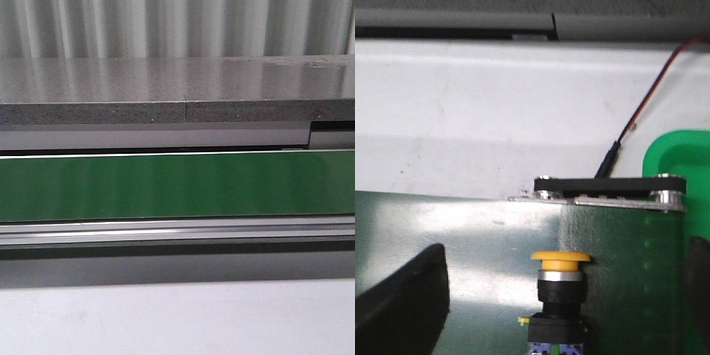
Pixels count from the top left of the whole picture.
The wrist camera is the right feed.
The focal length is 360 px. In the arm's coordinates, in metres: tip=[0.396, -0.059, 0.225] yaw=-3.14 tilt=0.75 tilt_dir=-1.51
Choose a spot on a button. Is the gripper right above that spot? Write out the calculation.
Button: at (560, 297)
Spot straight below the gripper: (583, 294)
Gap right in the image ≈ -0.014 m
Gap up in the image ≈ -0.002 m
Image right, in the arm's axes = (cos(yaw), sin(yaw)) = (cos(-3.14), sin(-3.14)) = (-1.000, -0.002)
Image up, in the arm's axes = (-sin(yaw), cos(yaw)) = (0.002, -1.000)
Move = gap right * image right + gap up * image up = -0.014 * (-1.000, -0.002) + (-0.002) * (0.002, -1.000) = (0.014, 0.002) m
Goal = tip + move = (0.396, -0.059) + (0.014, 0.002) = (0.410, -0.057) m
Distance to move = sqrt(0.014^2 + 0.002^2) = 0.014 m
Lined up (within 0.02 m)? 0.014 < 0.02, so yes
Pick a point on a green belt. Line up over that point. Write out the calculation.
Green belt: at (478, 245)
Spot straight below the gripper: (583, 294)
Gap right in the image ≈ -0.073 m
Gap up in the image ≈ 0.034 m
Image right, in the arm's axes = (cos(yaw), sin(yaw)) = (cos(-3.14), sin(-3.14)) = (-1.000, -0.002)
Image up, in the arm's axes = (-sin(yaw), cos(yaw)) = (0.002, -1.000)
Move = gap right * image right + gap up * image up = -0.073 * (-1.000, -0.002) + 0.034 * (0.002, -1.000) = (0.073, -0.034) m
Goal = tip + move = (0.396, -0.059) + (0.073, -0.034) = (0.469, -0.093) m
Distance to move = sqrt(0.073^2 + (-0.034)^2) = 0.081 m
Lined up before the move (within 0.02 m)? 0.081 >= 0.02, so no
